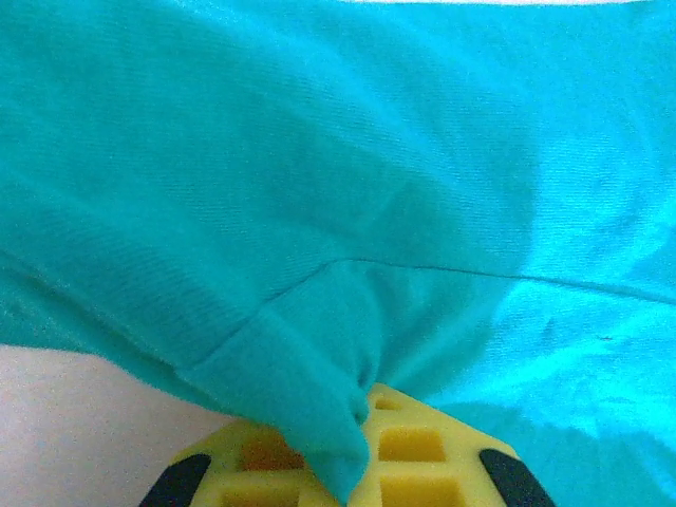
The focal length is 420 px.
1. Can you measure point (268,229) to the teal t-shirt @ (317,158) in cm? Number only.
1.6
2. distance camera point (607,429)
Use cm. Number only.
10.3
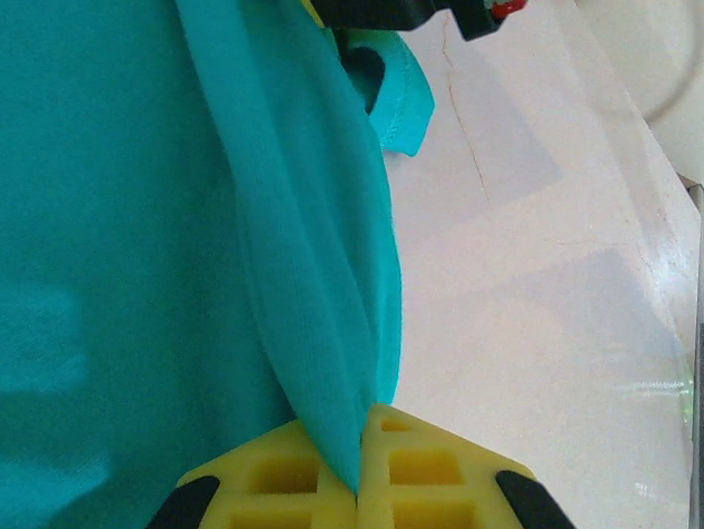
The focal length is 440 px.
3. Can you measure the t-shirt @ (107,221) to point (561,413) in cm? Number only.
20.0
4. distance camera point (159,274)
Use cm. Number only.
10.6
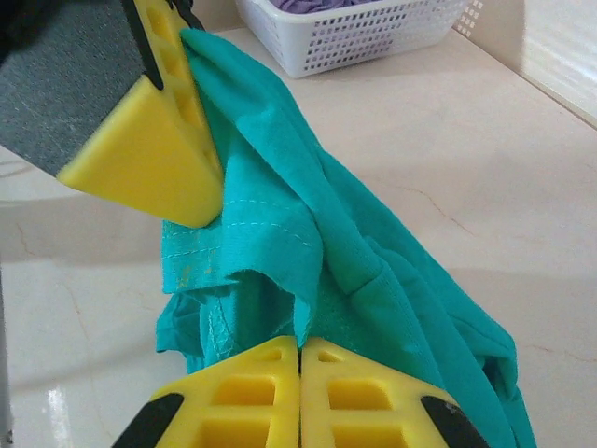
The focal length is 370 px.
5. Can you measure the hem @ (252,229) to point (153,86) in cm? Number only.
3.9
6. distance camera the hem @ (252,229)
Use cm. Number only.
8.7
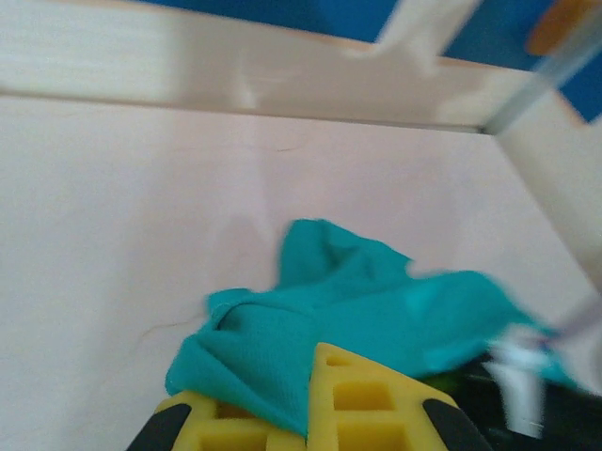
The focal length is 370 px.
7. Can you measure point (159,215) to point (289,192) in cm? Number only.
16.6
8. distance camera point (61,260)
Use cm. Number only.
34.1
